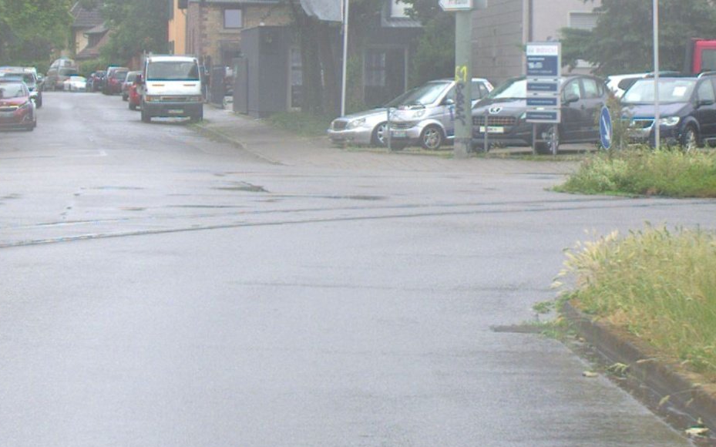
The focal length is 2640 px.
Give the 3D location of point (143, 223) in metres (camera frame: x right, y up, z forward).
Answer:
(-2.18, -0.01, 26.90)

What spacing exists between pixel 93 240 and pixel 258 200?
773 cm

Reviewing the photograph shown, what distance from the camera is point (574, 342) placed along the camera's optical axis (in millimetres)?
16559

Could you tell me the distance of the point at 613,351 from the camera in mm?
15945

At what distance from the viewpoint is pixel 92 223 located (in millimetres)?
26767

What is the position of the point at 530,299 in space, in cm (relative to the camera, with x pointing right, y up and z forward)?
(129, -56, 1985)

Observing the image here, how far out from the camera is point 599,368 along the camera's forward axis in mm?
15212

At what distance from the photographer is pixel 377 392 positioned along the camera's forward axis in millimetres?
13252

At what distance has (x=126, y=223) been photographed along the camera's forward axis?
88.1ft

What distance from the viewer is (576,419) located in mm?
12552

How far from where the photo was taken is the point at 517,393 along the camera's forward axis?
13.6 m

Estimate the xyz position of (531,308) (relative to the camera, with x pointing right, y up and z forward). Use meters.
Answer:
(1.24, -0.60, 19.02)

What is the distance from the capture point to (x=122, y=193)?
33388 millimetres
